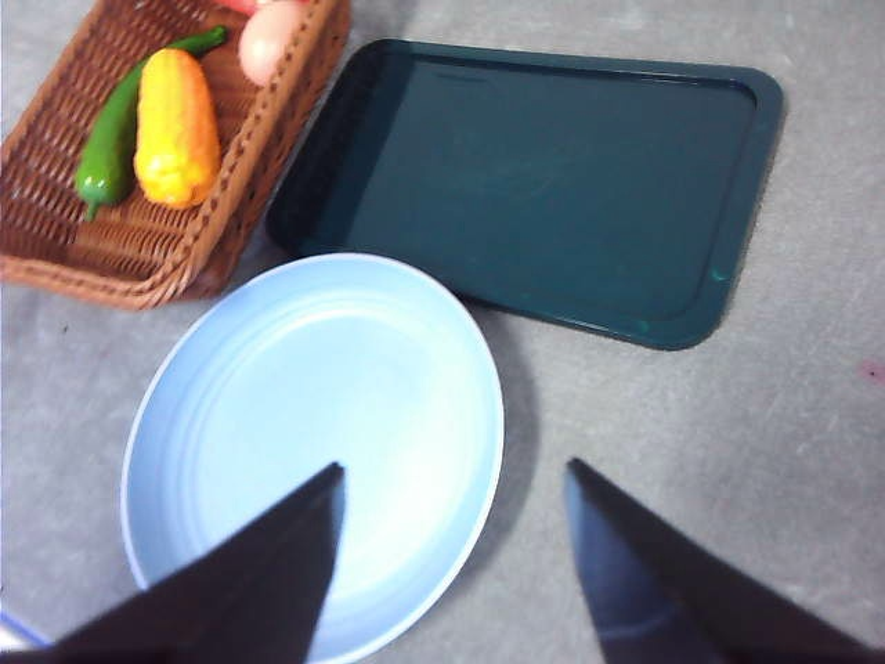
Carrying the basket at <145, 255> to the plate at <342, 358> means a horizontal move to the right in the frame.
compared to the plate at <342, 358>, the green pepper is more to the left in this shot.
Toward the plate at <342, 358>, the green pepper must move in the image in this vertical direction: down.
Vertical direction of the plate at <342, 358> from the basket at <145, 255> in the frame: down
